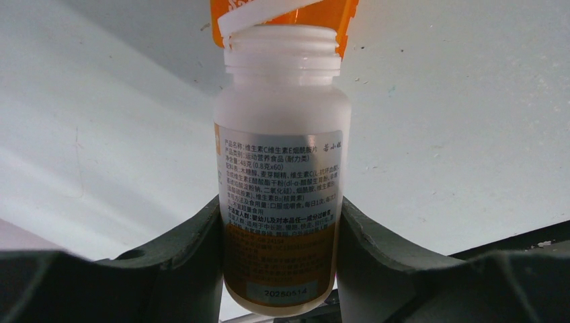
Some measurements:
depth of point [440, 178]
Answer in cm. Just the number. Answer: 18.3
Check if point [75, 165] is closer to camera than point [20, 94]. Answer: no
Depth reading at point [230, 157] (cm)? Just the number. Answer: 9.6
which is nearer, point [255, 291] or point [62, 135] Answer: point [255, 291]
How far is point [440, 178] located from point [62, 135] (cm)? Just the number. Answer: 31.1
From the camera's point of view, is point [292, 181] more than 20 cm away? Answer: no
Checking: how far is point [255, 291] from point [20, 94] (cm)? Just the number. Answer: 26.1
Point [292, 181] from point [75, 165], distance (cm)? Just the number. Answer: 29.5
